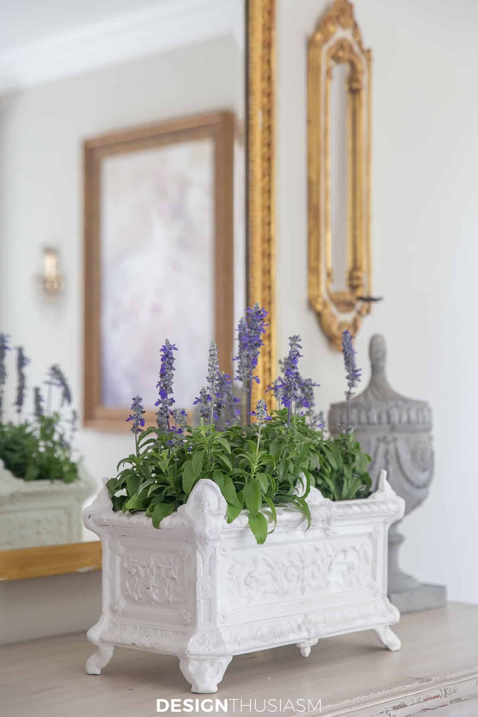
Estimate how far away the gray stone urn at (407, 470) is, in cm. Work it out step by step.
Endpoints: (374, 334), (409, 612)
True size ≈ 34.4 cm
Size in pixels = √((409 − 374)² + (612 − 334)²) = 280 px
Focal length ≈ 1600 px
Distance = focal length × true size / size in pixels = 1600 × 34.4 / 280 = 196.6 cm
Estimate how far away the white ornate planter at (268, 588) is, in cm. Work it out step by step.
Endpoints: (88, 630), (400, 616)
True size ≈ 31.3 cm
Size in pixels = √((400 − 88)² + (630 − 616)²) = 312 px
Distance = focal length × true size / size in pixels = 1600 × 31.3 / 312 = 160.5 cm
